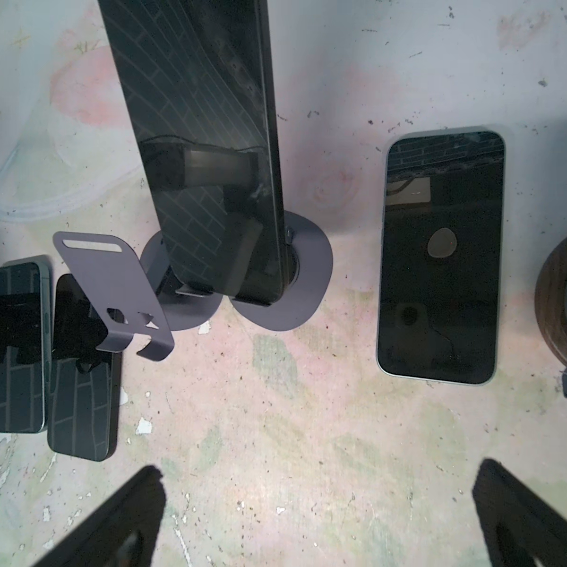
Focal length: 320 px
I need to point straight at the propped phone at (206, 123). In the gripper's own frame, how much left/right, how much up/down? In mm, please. 42 millimeters left / 88 millimeters up
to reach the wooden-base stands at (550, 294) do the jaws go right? yes
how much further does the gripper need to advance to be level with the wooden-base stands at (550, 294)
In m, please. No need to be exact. 0.10 meters
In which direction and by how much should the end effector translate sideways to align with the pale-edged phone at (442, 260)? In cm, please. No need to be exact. 8 centimeters right
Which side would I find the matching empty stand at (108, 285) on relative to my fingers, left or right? left
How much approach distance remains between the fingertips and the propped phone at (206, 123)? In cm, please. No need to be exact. 9 centimeters
